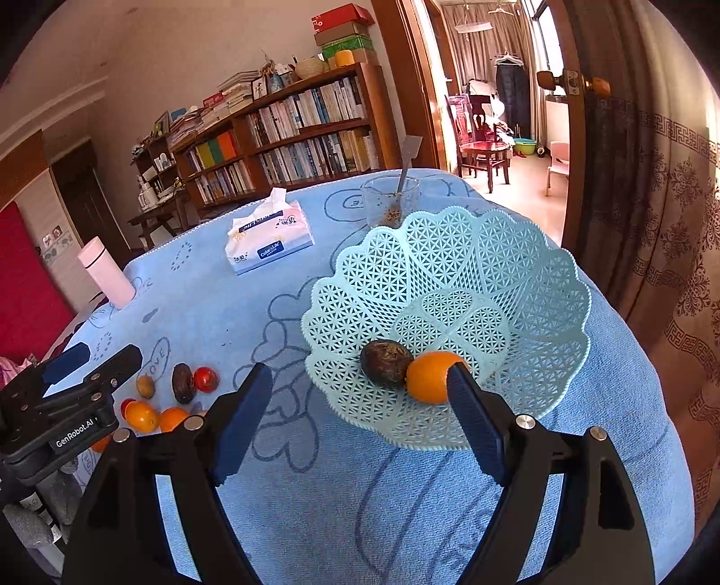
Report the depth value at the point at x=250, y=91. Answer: around 111.1cm
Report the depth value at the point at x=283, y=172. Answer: around 143.5cm
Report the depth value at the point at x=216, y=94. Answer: around 113.6cm
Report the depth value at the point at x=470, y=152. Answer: around 226.0cm
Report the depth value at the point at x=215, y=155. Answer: around 156.6cm
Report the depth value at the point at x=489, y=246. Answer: around 23.5cm
